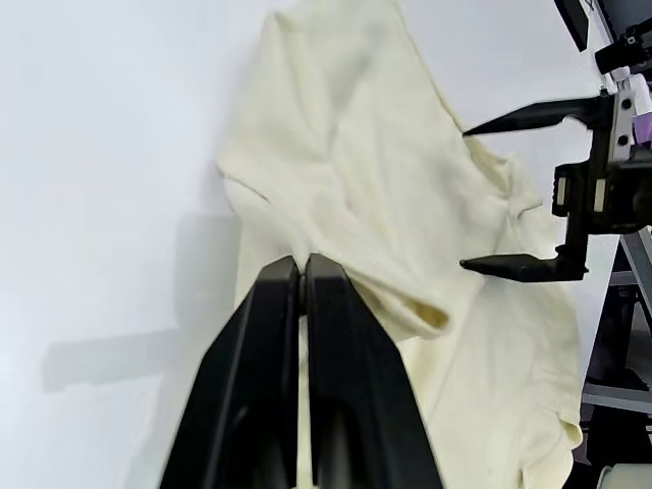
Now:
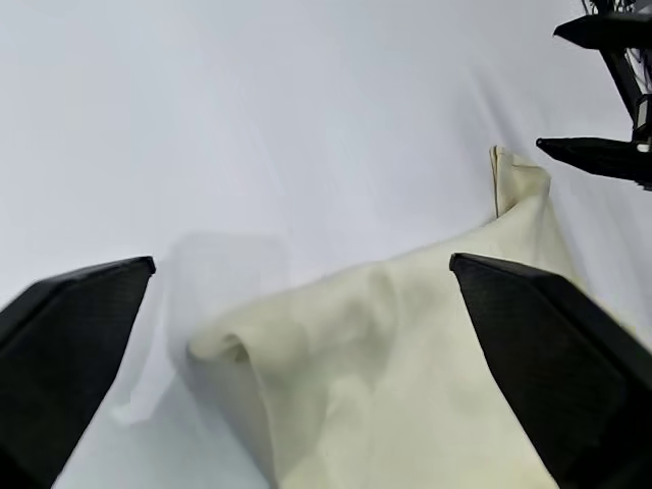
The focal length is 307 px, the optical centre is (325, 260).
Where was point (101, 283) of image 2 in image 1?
on the gripper
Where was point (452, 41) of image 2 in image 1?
out of view
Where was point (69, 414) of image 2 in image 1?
on the gripper
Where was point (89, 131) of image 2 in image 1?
out of view
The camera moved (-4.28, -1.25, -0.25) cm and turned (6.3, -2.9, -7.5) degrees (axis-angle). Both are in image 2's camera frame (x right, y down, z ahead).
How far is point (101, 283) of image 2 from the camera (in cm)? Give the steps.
Match in image 1: it moves with the camera, so can't triangulate
Estimated depth ≈ 7.6 cm
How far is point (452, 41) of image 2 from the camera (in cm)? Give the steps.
Match in image 1: out of view, so can't triangulate
Estimated depth ≈ 27.0 cm
